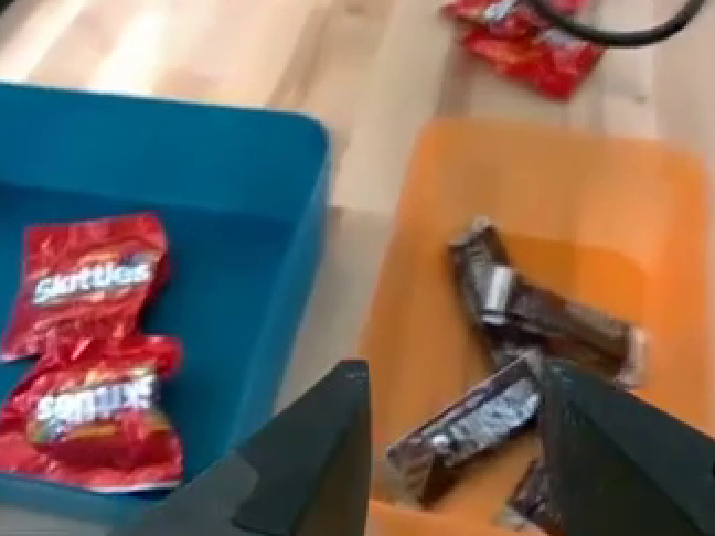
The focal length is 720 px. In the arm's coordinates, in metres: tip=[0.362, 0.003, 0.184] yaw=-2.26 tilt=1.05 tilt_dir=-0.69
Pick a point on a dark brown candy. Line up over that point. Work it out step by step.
Dark brown candy: at (491, 415)
Where the gripper would land: below the image
Gap right in the image ≈ 0.028 m
Gap up in the image ≈ 0.087 m
Image right, in the arm's axes = (cos(yaw), sin(yaw)) = (cos(-2.26), sin(-2.26)) = (-0.636, -0.772)
Image up, in the arm's axes = (-sin(yaw), cos(yaw)) = (0.772, -0.636)
Move = gap right × image right + gap up × image up = 0.028 × (-0.636, -0.772) + 0.087 × (0.772, -0.636) = (0.049, -0.077) m
New position = tip + move = (0.362, 0.003) + (0.049, -0.077) = (0.411, -0.074) m
Length of the move = √(0.049² + (-0.077)²) = 0.091 m
Lined up already (within 0.02 m)? 0.091 ≥ 0.02, so no
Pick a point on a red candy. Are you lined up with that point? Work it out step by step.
Red candy: at (84, 435)
Where the gripper would land: below the image
Gap right in the image ≈ -0.138 m
Gap up in the image ≈ 0.078 m
Image right, in the arm's axes = (cos(yaw), sin(yaw)) = (cos(-2.26), sin(-2.26)) = (-0.636, -0.772)
Image up, in the arm's axes = (-sin(yaw), cos(yaw)) = (0.772, -0.636)
Move = gap right × image right + gap up × image up = -0.138 × (-0.636, -0.772) + 0.078 × (0.772, -0.636) = (0.148, 0.057) m
New position = tip + move = (0.362, 0.003) + (0.148, 0.057) = (0.510, 0.060) m
Length of the move = √(0.148² + 0.057²) = 0.159 m
Lined up (within 0.02 m)? 0.159 ≥ 0.02, so no
